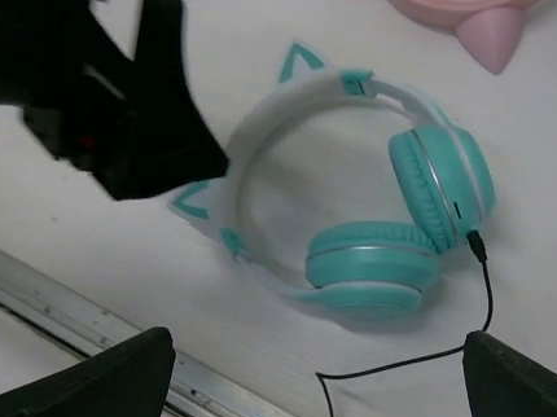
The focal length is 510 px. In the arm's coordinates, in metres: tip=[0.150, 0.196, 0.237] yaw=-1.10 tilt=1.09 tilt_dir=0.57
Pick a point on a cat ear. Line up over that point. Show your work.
Cat ear: at (302, 60)
Going straight down, the gripper lands at: (390, 368)
Gap right in the picture ~ -0.062 m
Gap up in the picture ~ 0.240 m
Picture right, in the arm's axes = (cos(yaw), sin(yaw)) = (cos(-1.10), sin(-1.10)) = (0.454, -0.891)
Picture up, in the arm's axes = (-sin(yaw), cos(yaw)) = (0.891, 0.454)
Move = gap right * picture right + gap up * picture up = -0.062 * (0.454, -0.891) + 0.240 * (0.891, 0.454) = (0.186, 0.164) m
Target = tip + move = (0.150, 0.196) + (0.186, 0.164) = (0.336, 0.360) m
Distance to move = sqrt(0.186**2 + 0.164**2) = 0.248 m
Lined up before the move (within 0.02 m)? 0.248 >= 0.02, so no
